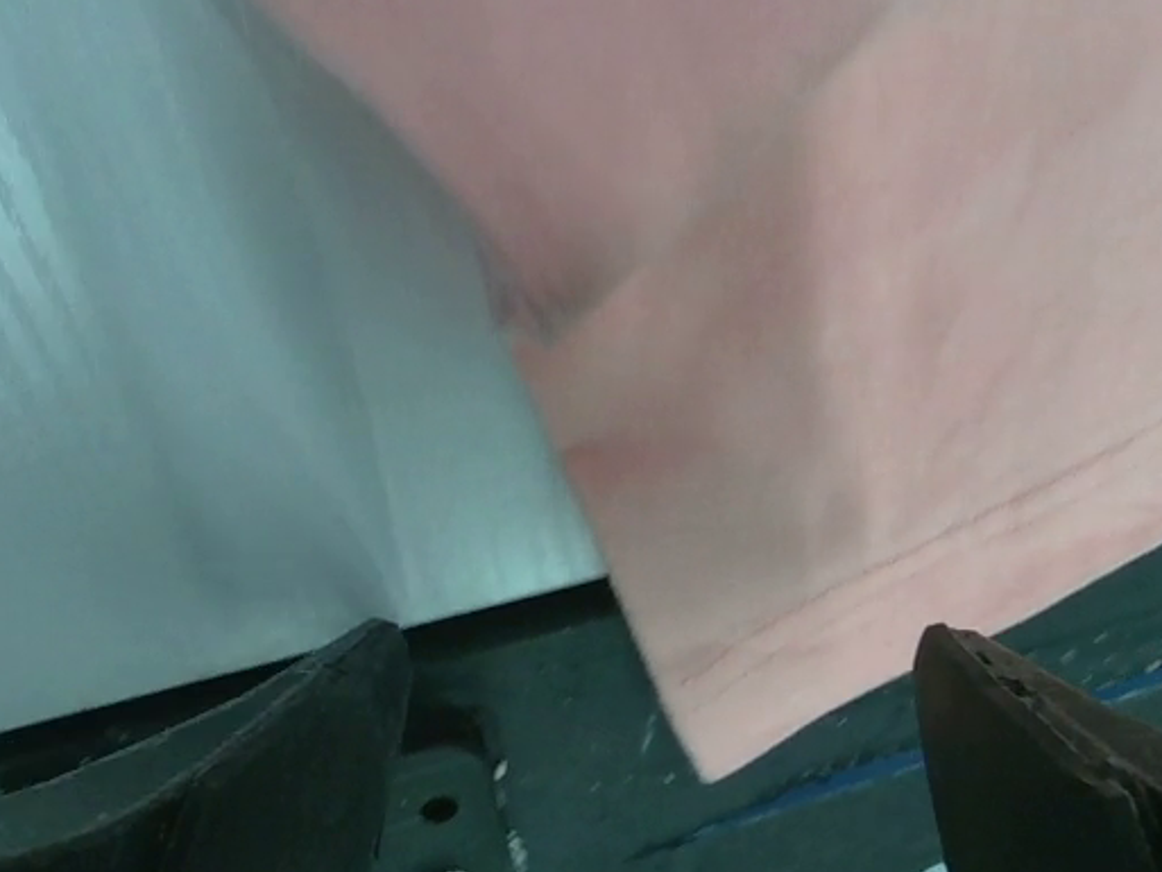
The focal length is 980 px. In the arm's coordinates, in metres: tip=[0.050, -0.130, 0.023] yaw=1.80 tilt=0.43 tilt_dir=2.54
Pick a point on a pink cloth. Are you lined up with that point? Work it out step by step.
Pink cloth: at (995, 263)
Where the gripper would land: (643, 588)
Gap right in the picture ≈ 0.059 m
Gap up in the picture ≈ 0.049 m
Picture right, in the arm's axes = (cos(yaw), sin(yaw)) = (cos(1.80), sin(1.80)) = (-0.227, 0.974)
Picture up, in the arm's axes = (-sin(yaw), cos(yaw)) = (-0.974, -0.227)
Move = gap right × picture right + gap up × picture up = 0.059 × (-0.227, 0.974) + 0.049 × (-0.974, -0.227) = (-0.061, 0.046) m
New position = tip + move = (0.050, -0.130) + (-0.061, 0.046) = (-0.011, -0.084) m
Distance to move = √((-0.061)² + 0.046²) = 0.076 m
Lined up (within 0.02 m)? 0.076 ≥ 0.02, so no
